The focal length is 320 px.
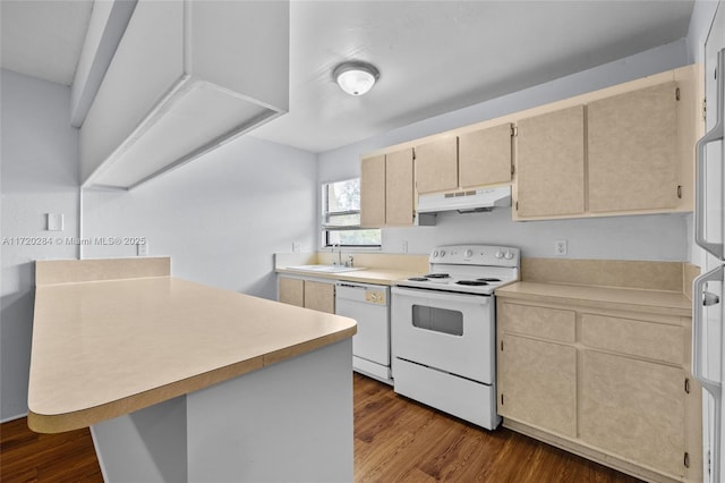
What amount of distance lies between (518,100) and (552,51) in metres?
0.54

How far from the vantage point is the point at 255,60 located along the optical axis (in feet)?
2.84

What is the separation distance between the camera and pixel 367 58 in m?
2.04

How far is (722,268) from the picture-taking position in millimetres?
974

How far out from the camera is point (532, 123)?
2135 millimetres

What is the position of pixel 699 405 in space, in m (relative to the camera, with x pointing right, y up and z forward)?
(1.50, -0.73, 1.43)

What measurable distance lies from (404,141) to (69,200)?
2.83 m

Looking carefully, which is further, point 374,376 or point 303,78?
point 374,376

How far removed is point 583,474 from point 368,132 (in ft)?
10.3

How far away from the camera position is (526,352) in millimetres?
1935

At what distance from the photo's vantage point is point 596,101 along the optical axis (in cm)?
190

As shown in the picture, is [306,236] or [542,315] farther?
[306,236]

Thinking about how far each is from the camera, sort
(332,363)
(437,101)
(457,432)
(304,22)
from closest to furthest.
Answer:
(332,363) < (304,22) < (457,432) < (437,101)

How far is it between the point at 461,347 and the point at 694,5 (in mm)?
2193

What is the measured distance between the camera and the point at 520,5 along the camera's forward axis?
1.60m

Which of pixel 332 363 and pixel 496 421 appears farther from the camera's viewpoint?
pixel 496 421

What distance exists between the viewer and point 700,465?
1.43 m

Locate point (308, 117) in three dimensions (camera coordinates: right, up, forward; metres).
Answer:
(-0.50, 1.16, 2.99)

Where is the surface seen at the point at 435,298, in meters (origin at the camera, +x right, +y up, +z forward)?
(0.51, -0.40, 2.25)

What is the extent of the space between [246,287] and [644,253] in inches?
131

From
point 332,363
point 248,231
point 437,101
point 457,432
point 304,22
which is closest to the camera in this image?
point 332,363

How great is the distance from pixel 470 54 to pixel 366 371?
2517mm

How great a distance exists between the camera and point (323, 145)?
383 centimetres
